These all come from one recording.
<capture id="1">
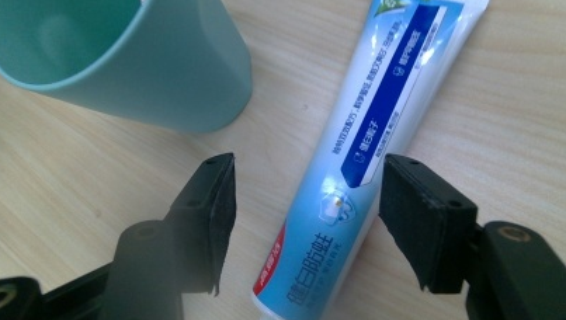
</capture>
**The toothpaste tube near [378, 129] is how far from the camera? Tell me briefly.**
That's 0.141 m.

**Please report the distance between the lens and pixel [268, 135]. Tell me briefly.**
It's 0.184 m away.

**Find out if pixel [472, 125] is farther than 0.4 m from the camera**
No.

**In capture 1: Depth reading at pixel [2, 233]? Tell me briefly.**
I'd estimate 0.236 m.

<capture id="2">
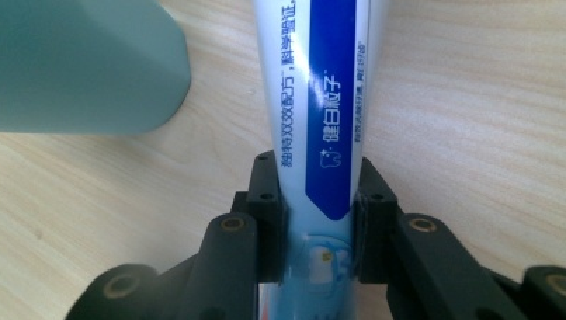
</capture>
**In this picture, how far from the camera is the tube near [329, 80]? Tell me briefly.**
Estimated at 0.069 m.

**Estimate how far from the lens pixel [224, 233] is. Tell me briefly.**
About 0.068 m.

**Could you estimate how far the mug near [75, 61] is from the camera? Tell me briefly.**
Estimated at 0.095 m.

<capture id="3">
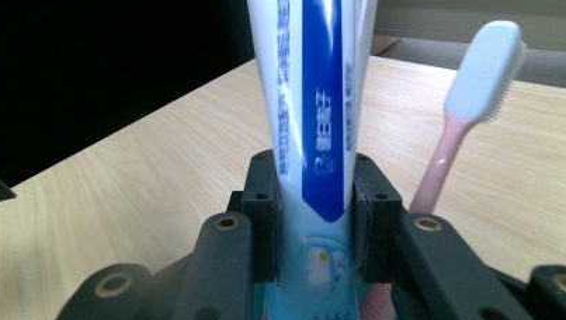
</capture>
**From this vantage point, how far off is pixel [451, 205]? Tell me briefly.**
I'd say 0.224 m.

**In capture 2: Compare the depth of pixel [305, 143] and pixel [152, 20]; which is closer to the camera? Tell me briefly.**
Pixel [305, 143], by the look of it.

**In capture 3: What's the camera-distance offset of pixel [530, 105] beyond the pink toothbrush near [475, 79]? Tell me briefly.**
Pixel [530, 105] sits 0.193 m further back.

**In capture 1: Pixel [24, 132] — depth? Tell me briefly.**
The camera is 0.246 m from pixel [24, 132].

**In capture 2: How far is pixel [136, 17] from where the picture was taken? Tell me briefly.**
Maybe 0.119 m.

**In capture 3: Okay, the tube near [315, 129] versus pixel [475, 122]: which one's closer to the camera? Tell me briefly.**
The tube near [315, 129], by the look of it.

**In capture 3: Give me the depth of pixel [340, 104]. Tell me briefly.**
0.073 m or so.

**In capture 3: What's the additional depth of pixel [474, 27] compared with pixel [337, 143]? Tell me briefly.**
1.074 m.

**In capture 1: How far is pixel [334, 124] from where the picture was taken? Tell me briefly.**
It's 0.149 m away.

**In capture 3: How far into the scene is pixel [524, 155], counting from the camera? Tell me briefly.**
Somewhere near 0.244 m.

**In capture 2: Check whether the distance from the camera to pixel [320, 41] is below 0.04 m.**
No.

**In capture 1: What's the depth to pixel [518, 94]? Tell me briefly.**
0.151 m from the camera.

